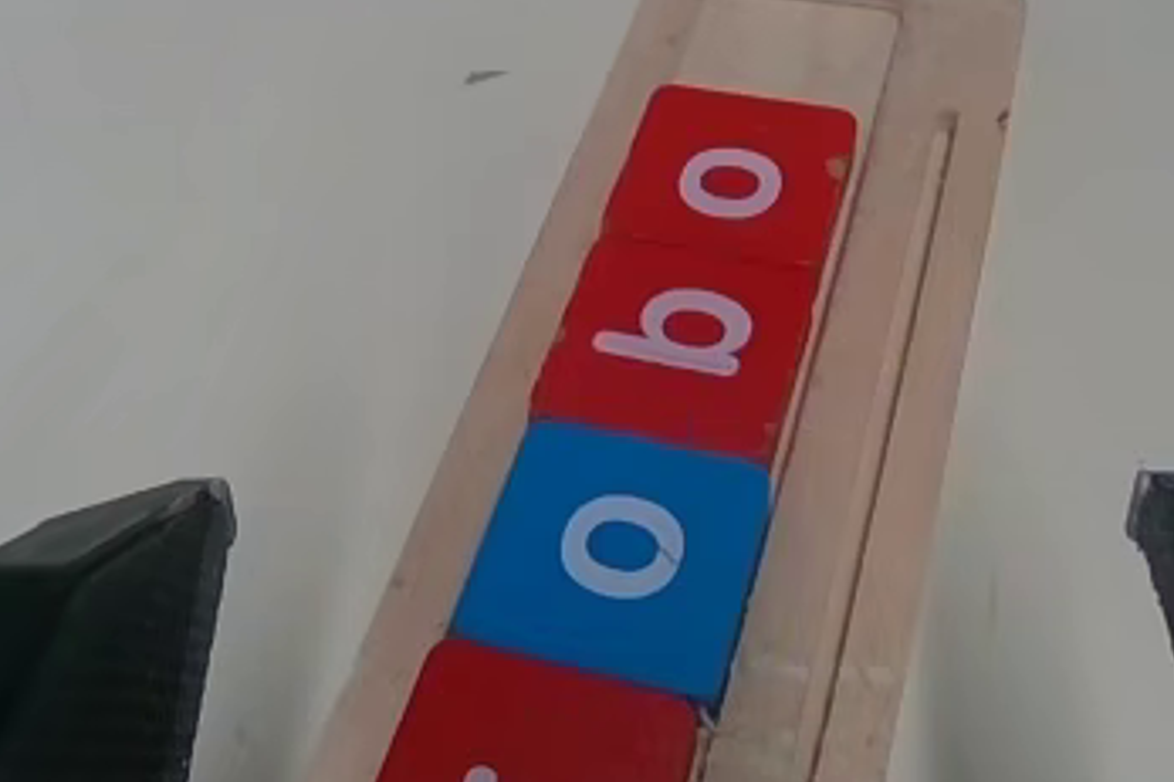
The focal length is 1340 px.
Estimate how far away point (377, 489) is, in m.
0.158
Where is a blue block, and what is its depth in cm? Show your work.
Pixel: (620, 550)
Endpoints: (492, 519), (746, 588)
Apparent size = √((746 − 492)² + (588 − 519)²) = 263 px
Physical size ≈ 2.7 cm
Distance from the camera = focal length × physical size ÷ apparent size = 1340 × 2.7 ÷ 263 = 13.8 cm
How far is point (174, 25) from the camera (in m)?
0.218
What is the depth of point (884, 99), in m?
0.180
